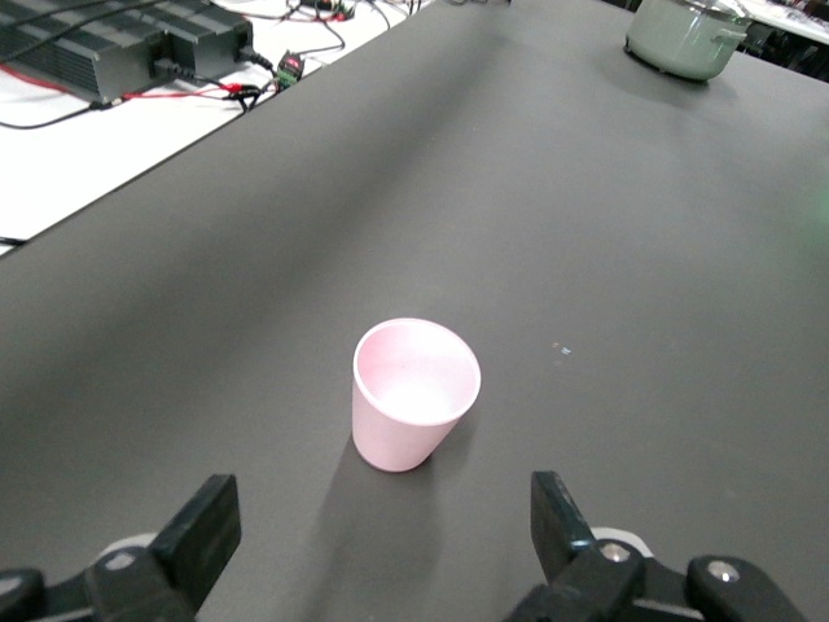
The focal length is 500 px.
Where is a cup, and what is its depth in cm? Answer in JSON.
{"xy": [416, 369], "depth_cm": 34.2}
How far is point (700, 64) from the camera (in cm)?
111.2
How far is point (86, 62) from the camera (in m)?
0.521
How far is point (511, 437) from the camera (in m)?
0.377
